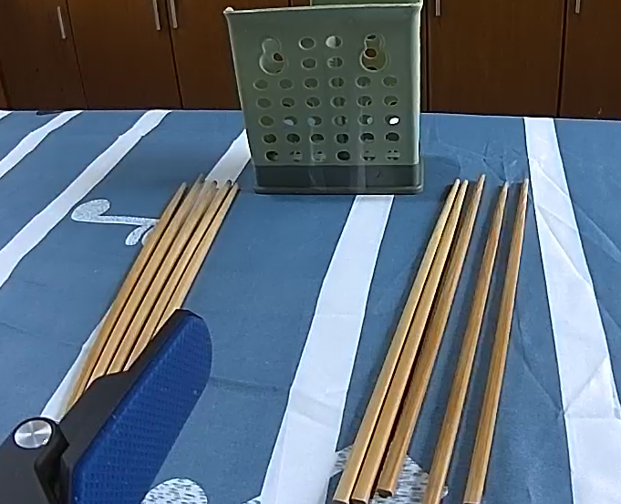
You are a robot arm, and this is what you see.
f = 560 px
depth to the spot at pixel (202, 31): 61in
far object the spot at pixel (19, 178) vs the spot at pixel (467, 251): The spot at pixel (19, 178)
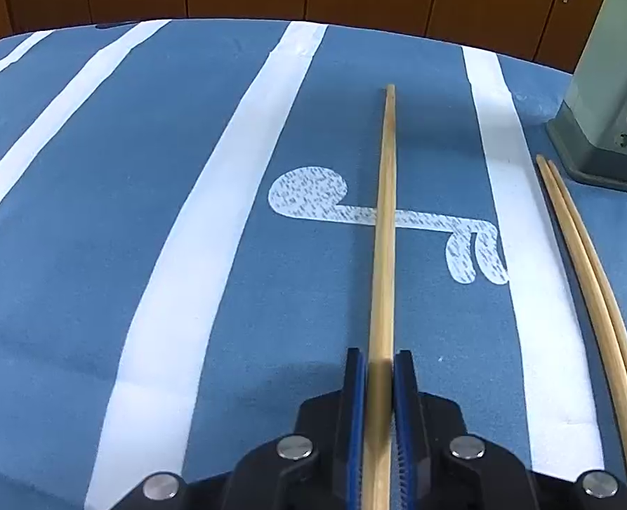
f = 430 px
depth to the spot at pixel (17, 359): 5in
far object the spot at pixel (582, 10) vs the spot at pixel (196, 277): The spot at pixel (582, 10)
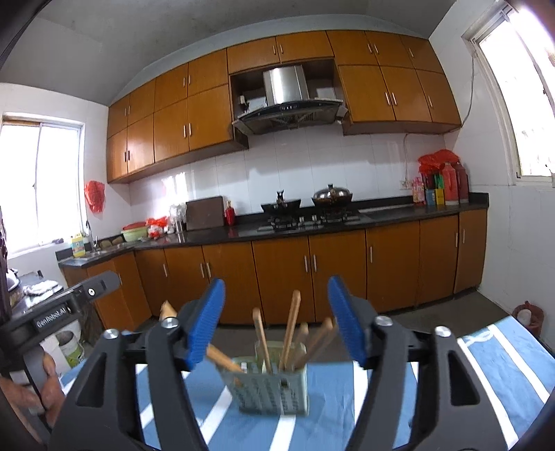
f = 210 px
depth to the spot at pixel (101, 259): 50in
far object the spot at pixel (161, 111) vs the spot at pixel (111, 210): The spot at pixel (111, 210)
